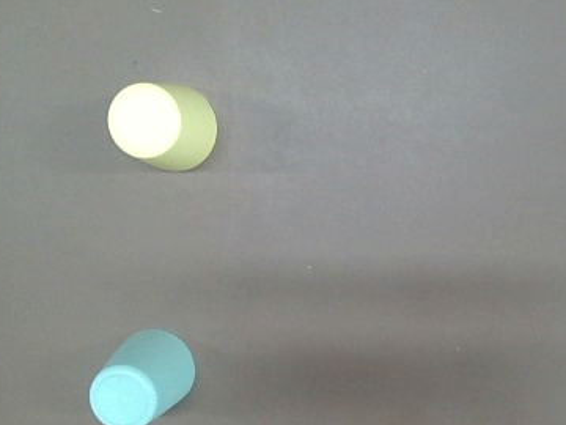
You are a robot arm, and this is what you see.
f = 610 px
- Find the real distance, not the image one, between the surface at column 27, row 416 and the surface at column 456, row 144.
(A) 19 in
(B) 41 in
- A
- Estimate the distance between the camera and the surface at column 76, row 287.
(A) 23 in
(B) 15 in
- A
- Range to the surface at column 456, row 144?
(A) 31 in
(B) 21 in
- B
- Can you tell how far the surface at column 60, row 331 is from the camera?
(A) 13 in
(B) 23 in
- B
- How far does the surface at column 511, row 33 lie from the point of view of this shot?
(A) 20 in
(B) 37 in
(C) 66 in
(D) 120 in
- A
